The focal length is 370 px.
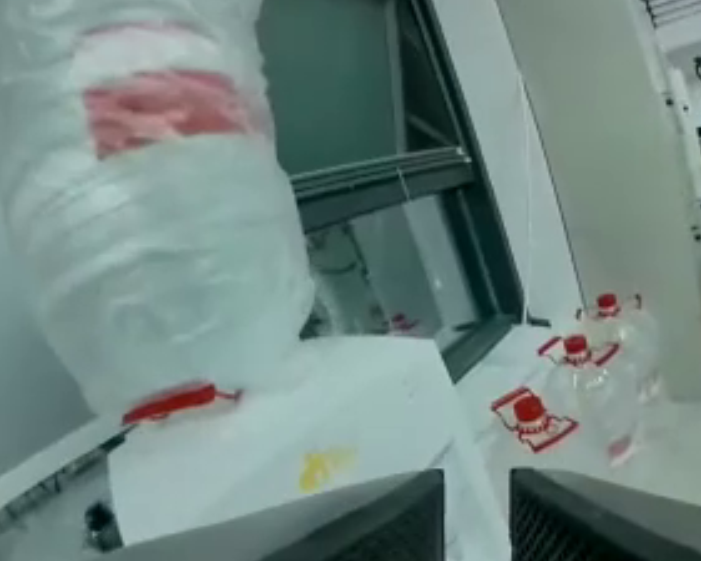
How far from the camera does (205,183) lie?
12.20 inches

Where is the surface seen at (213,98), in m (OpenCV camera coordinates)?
(-0.125, -0.155, 0.320)

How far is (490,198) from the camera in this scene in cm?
148.4

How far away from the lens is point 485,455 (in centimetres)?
86.3

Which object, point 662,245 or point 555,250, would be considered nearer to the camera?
point 662,245

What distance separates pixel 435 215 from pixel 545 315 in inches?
27.38

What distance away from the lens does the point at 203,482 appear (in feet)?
0.902

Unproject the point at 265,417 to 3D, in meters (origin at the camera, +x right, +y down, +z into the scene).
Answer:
(-0.077, 0.117, 0.327)

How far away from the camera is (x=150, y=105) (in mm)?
283

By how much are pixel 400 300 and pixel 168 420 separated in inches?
65.19

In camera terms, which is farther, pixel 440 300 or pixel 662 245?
pixel 440 300

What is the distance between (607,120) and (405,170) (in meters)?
0.726

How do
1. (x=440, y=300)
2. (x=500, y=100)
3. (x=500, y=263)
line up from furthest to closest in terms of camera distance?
(x=440, y=300), (x=500, y=263), (x=500, y=100)

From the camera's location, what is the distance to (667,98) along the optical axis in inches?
35.33

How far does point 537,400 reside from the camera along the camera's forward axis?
74.1 cm

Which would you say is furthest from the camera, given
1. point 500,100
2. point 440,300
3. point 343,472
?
point 440,300

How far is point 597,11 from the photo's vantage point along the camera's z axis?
910 mm

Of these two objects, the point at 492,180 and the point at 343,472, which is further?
the point at 492,180

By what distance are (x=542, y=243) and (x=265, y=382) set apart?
52.40 inches

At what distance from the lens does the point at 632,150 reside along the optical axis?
3.228 ft

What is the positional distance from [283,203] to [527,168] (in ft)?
4.042

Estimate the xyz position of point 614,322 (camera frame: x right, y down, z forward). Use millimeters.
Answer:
(875, 146, 1049)

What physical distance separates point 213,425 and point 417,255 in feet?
5.597
